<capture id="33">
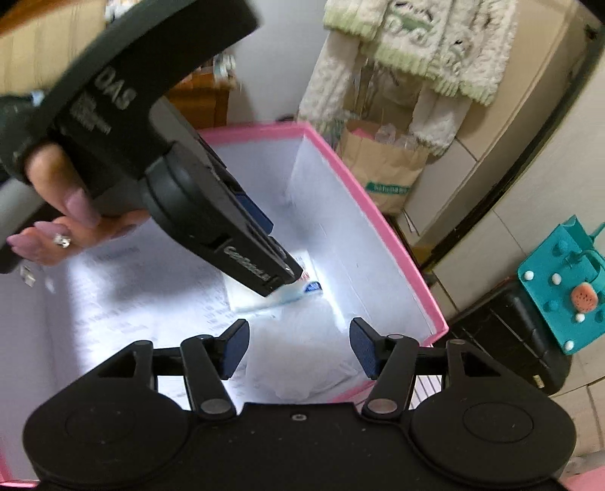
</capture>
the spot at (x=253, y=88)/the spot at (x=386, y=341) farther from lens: spot at (x=253, y=88)
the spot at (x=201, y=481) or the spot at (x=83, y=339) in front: spot at (x=201, y=481)
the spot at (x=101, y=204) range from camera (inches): 4.2
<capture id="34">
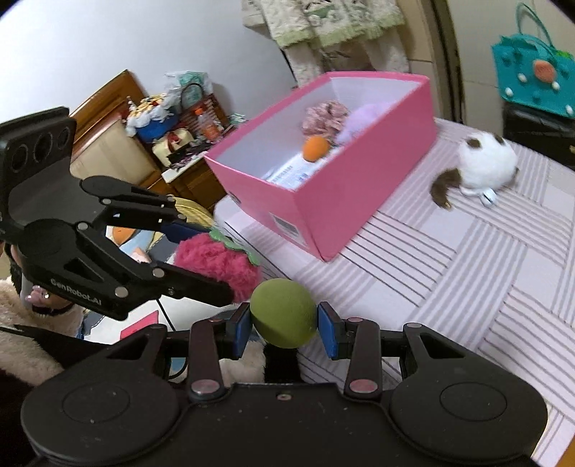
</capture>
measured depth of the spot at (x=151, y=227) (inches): 7.7
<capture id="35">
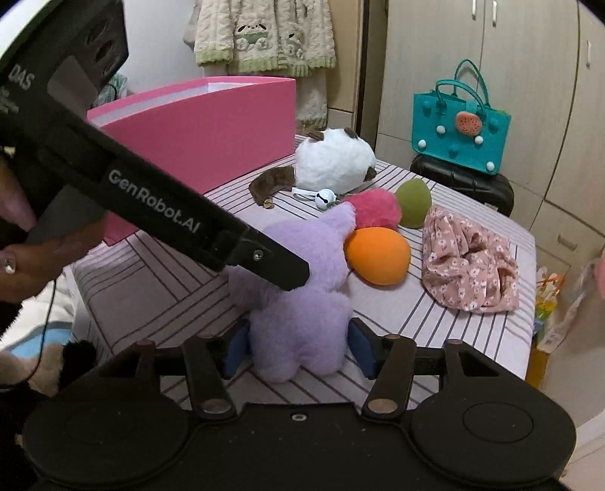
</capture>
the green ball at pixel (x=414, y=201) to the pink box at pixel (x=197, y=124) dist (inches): 8.6
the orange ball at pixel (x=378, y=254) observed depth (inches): 7.0
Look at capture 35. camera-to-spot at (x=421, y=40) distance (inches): 26.1
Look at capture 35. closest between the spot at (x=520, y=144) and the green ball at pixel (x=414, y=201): green ball at pixel (x=414, y=201)
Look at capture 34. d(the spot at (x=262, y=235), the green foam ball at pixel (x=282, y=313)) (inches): 9.4
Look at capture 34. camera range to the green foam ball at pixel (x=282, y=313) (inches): 5.2
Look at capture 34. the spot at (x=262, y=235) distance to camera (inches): 14.2
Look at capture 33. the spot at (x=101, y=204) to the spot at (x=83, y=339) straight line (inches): 6.4
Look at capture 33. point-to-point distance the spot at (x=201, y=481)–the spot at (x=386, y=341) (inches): 3.4
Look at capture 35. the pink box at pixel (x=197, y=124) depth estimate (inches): 9.4
